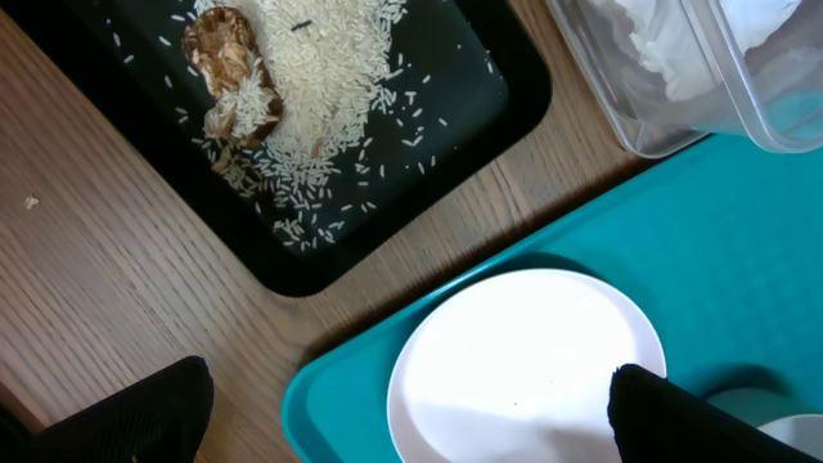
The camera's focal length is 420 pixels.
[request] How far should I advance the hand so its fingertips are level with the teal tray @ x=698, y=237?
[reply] 177 mm.
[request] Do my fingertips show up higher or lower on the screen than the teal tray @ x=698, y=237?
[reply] Lower.
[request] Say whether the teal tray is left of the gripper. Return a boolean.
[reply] False
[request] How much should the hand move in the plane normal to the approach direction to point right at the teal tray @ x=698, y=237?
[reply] 191 mm to the right, 52 mm down.
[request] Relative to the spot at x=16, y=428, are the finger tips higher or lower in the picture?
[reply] Higher.
